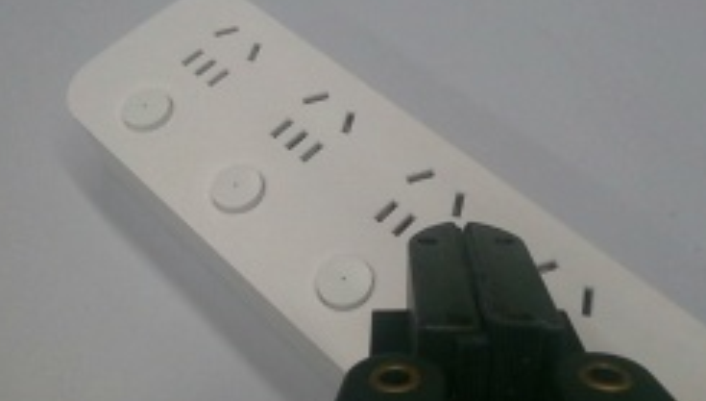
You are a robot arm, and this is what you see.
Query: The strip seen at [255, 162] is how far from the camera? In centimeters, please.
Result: 17.8 centimeters
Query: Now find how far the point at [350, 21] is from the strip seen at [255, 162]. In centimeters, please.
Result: 9.4 centimeters
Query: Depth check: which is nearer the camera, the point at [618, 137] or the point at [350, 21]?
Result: the point at [618, 137]
